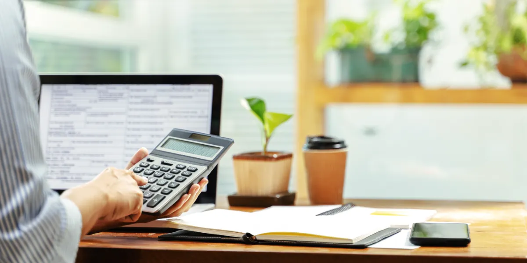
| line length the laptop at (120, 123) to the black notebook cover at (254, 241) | 0.39 m |
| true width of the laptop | 0.28 m |
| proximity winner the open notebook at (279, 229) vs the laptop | The open notebook |
